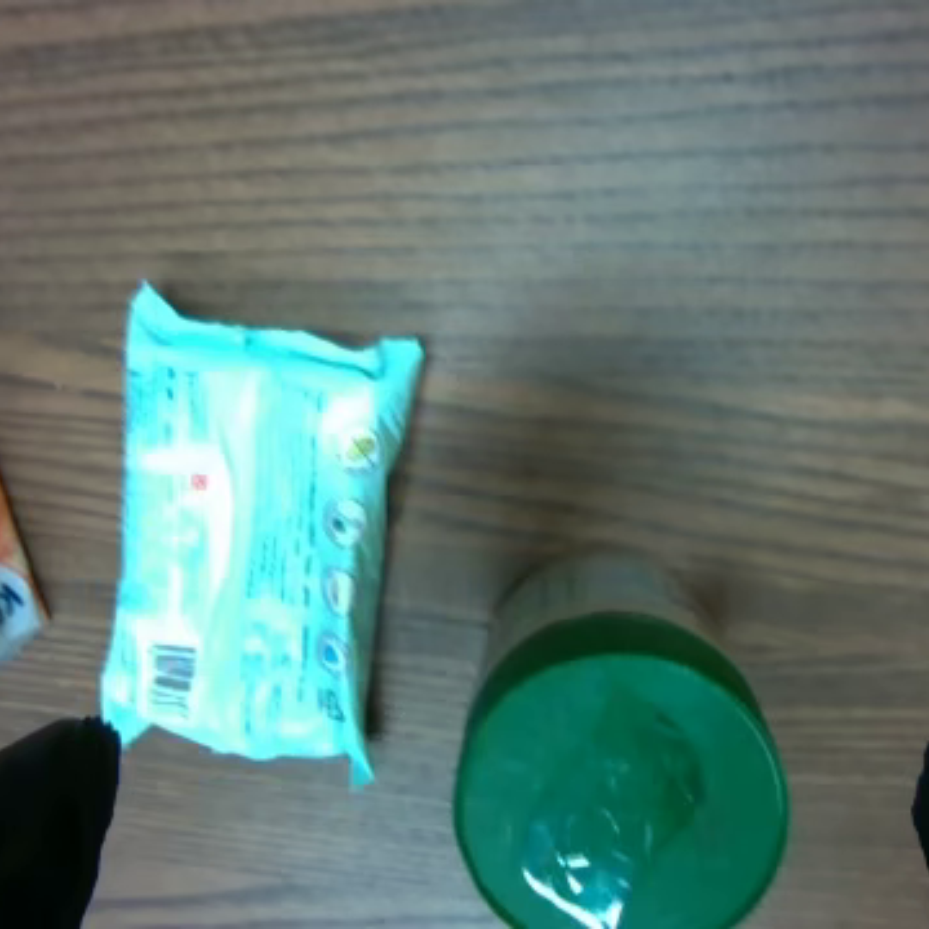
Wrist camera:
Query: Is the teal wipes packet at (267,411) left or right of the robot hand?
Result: left
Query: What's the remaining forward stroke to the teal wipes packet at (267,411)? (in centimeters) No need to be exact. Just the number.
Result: 13
